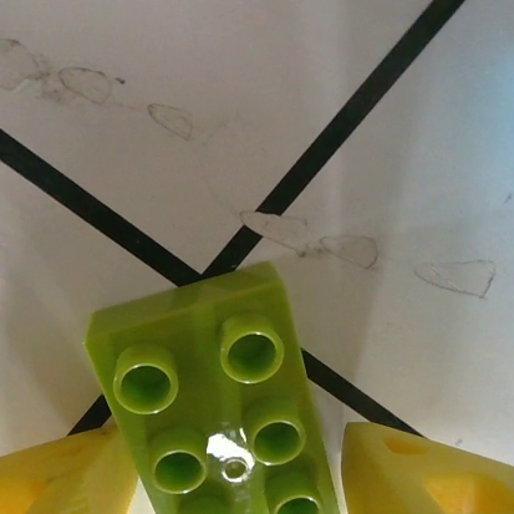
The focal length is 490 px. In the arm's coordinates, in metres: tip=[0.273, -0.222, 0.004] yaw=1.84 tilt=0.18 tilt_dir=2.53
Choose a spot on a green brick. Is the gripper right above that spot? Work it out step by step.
Green brick: pixel (199, 365)
Where the gripper would land: (231, 444)
Gap right in the image ≈ -0.007 m
Gap up in the image ≈ 0.022 m
Image right, in the arm's axes = (cos(yaw), sin(yaw)) = (cos(1.84), sin(1.84)) = (-0.266, 0.964)
Image up, in the arm's axes = (-sin(yaw), cos(yaw)) = (-0.964, -0.266)
Move = gap right × image right + gap up × image up = -0.007 × (-0.266, 0.964) + 0.022 × (-0.964, -0.266) = (-0.019, -0.013) m
Target = tip + move = (0.273, -0.222) + (-0.019, -0.013) = (0.254, -0.235) m
Distance to move = √((-0.019)² + (-0.013)²) = 0.023 m
Lined up (within 0.02 m)? 0.023 ≥ 0.02, so no
